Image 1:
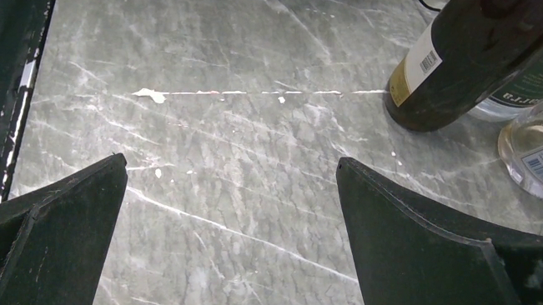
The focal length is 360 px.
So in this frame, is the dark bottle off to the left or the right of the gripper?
right

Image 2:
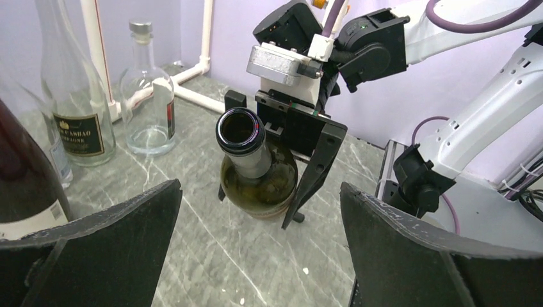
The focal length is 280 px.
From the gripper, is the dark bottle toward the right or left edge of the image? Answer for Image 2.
left

